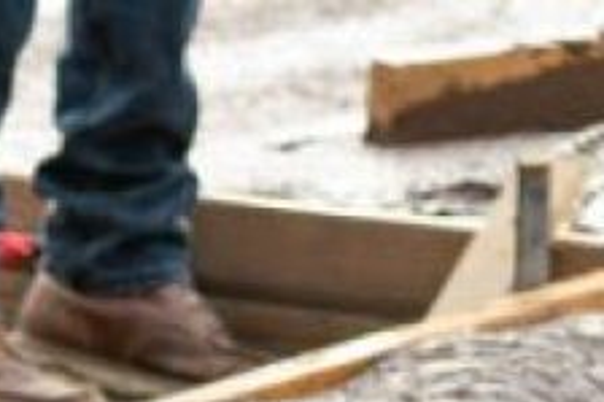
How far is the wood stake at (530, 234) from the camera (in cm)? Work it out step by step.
Endpoints: (534, 158), (532, 291)
True size ≈ 23.9 cm
Apparent size = √((534 - 532)² + (291 - 158)²) = 133 px
Focal length ≈ 7090 px
Depth = focal length · true size / apparent size = 7090 · 23.9 / 133 = 1274.1 cm
